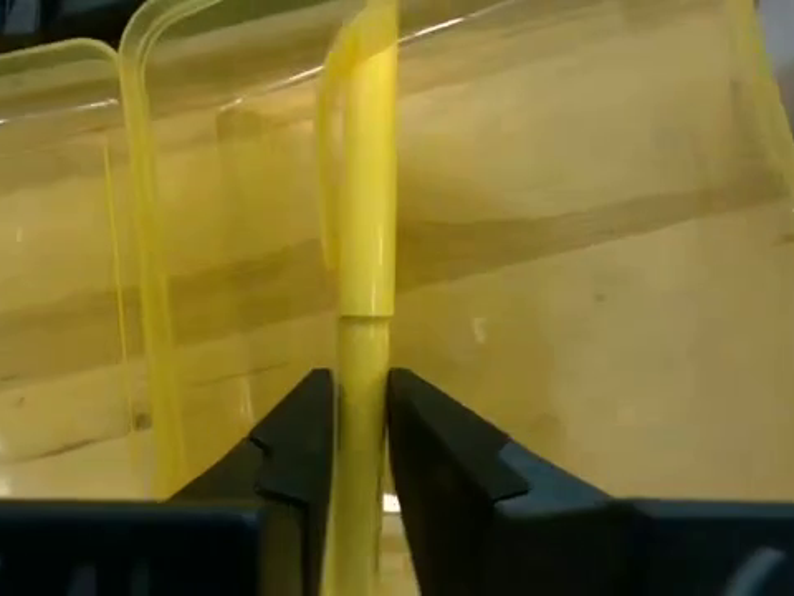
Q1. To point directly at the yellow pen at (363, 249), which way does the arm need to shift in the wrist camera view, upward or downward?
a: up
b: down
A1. a: up

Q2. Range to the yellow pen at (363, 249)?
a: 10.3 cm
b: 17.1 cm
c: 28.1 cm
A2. a: 10.3 cm

